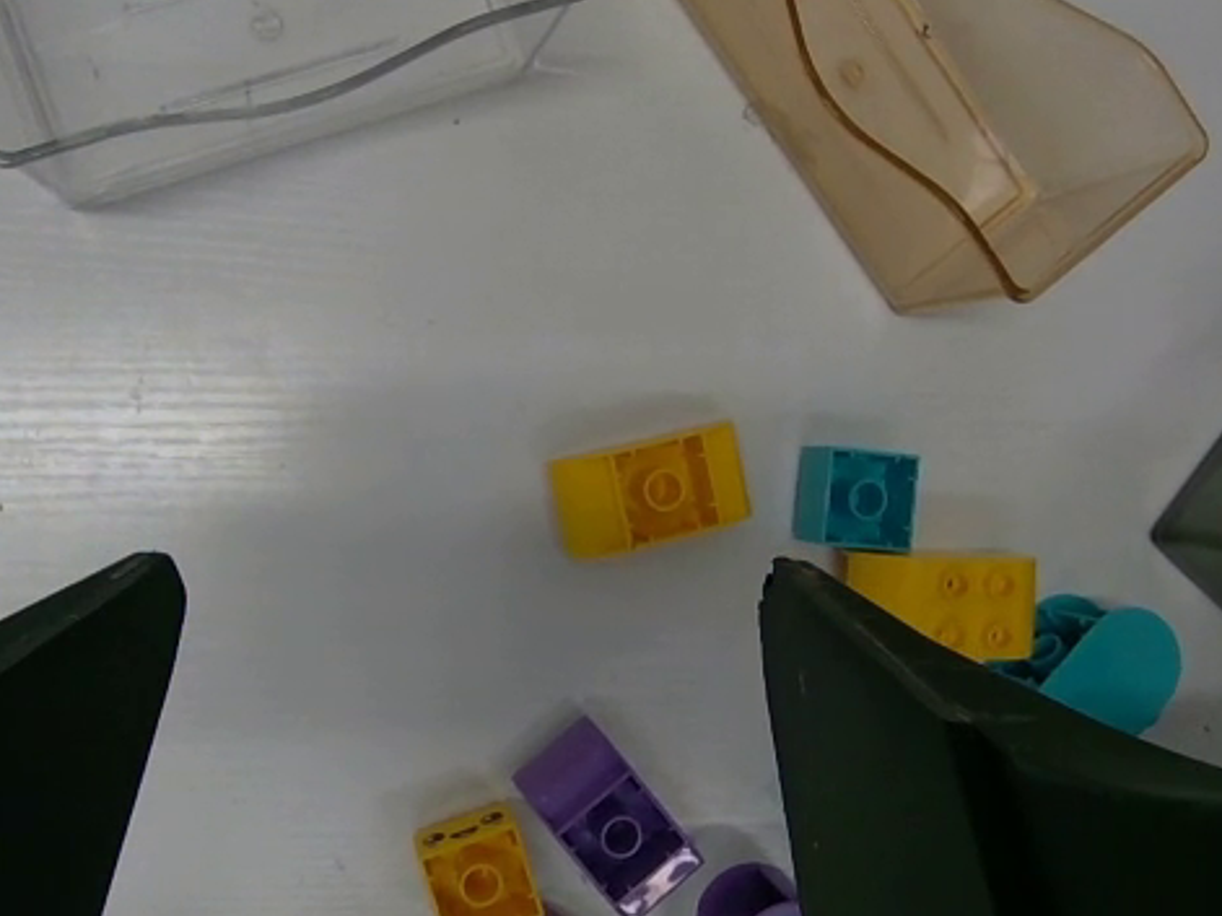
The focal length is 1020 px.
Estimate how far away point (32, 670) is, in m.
0.11
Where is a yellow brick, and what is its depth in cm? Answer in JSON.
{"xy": [971, 603], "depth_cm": 31.4}
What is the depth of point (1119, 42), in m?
0.30
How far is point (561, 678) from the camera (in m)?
0.33
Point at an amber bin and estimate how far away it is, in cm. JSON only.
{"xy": [971, 123], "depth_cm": 35.1}
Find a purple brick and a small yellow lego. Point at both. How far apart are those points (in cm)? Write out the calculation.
Purple brick: at (579, 784), depth ≈ 31.3 cm
Small yellow lego: at (673, 486), depth ≈ 31.7 cm
Gap in the image plane ≈ 9.6 cm
Depth gap = 31.7 - 31.3 = 0.4 cm
Straight-line distance = sqrt(gap in the image plane^2 + depth gap^2) = sqrt(9.6^2 + 0.4^2) = 9.6 cm
